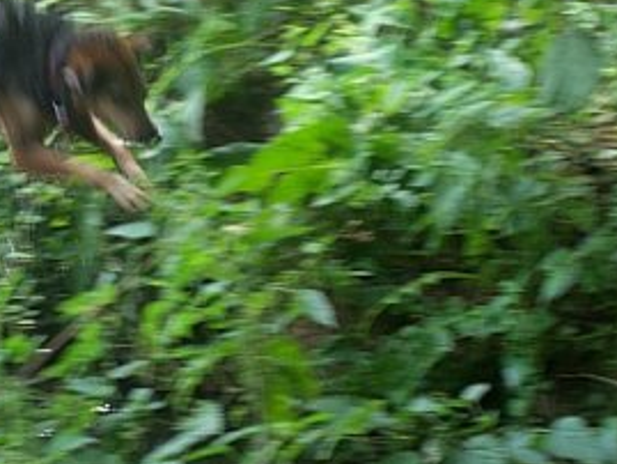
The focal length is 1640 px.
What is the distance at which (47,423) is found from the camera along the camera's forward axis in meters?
3.58

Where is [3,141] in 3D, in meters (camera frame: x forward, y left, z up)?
(6.26, 1.17, 0.35)

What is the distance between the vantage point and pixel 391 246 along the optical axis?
547 cm

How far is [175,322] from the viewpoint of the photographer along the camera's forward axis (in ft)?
15.3

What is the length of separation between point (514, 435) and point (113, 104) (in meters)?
2.73

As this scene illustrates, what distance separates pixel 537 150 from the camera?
5.21 meters

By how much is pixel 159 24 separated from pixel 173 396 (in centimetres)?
175

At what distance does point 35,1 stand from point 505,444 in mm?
4007

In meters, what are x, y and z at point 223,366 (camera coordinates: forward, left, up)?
(5.54, 0.29, -0.45)

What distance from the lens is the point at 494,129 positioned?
16.6 feet

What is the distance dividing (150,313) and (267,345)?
98 centimetres

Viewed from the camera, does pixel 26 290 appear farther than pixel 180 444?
Yes

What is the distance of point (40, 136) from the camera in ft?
19.5

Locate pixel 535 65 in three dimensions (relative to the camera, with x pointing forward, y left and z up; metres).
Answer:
(5.15, -0.70, 0.52)

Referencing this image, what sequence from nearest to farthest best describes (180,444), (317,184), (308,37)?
(180,444)
(317,184)
(308,37)

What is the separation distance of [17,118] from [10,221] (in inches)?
17.8

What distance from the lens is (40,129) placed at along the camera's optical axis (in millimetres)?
5916

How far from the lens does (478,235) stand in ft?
16.8

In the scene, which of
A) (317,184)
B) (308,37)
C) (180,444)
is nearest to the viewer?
(180,444)

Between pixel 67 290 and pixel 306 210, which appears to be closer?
pixel 306 210

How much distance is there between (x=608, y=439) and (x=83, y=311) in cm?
141

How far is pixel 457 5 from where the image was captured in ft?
17.4
